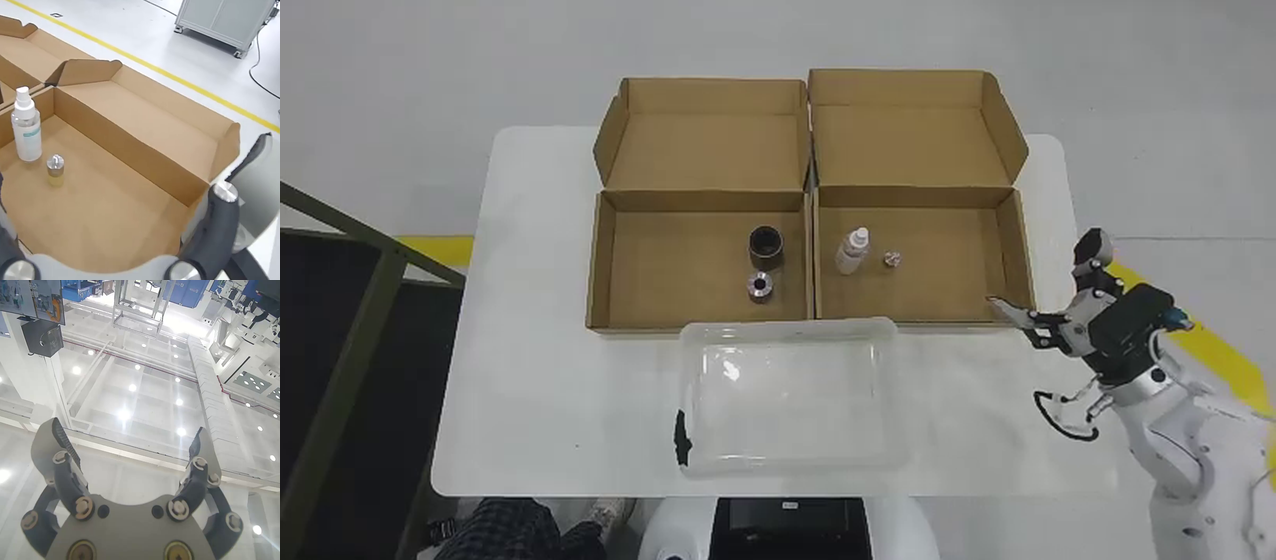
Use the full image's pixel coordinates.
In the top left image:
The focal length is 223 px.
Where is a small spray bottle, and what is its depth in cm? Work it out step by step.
Location: (27, 131)
Endpoints: (12, 126), (40, 123)
Size in the image = √((40 - 12)² + (126 - 123)²) = 28 px
True size ≈ 3.9 cm
Depth = focal length · true size / size in the image = 223 · 3.9 / 28 = 31.1 cm
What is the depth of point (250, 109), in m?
1.65
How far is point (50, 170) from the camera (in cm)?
33.0
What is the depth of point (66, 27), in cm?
212.9
